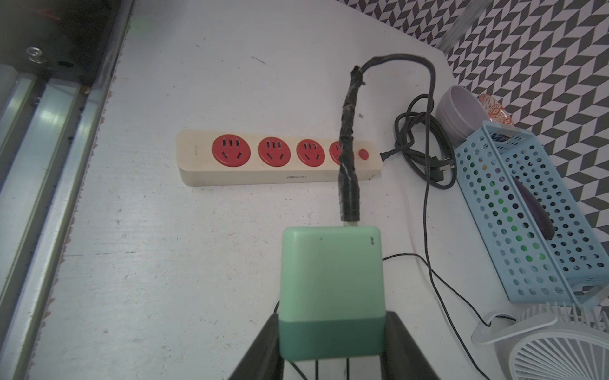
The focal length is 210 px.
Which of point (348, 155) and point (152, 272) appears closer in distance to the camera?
point (348, 155)

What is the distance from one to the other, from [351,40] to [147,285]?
55.6cm

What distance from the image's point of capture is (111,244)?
18.1cm

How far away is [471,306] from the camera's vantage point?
12.45 inches

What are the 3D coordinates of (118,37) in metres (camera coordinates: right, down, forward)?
(-0.235, -0.177, 0.250)

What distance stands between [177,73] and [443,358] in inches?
18.60

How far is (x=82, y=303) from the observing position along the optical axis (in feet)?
0.53

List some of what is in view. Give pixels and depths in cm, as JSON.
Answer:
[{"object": "orange button", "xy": [363, 154], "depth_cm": 30.7}]

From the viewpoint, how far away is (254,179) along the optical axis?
0.806 feet

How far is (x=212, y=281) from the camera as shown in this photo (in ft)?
0.65

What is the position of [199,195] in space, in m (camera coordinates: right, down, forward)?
(-0.124, -0.002, 0.224)

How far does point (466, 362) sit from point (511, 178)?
262 mm

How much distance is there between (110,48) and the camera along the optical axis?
9.51 inches

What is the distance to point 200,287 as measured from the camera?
0.19 m

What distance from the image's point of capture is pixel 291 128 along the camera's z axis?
1.017 ft

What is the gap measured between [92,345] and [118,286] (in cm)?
3.7

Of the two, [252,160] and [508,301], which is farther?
[508,301]

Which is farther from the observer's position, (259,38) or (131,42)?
(259,38)
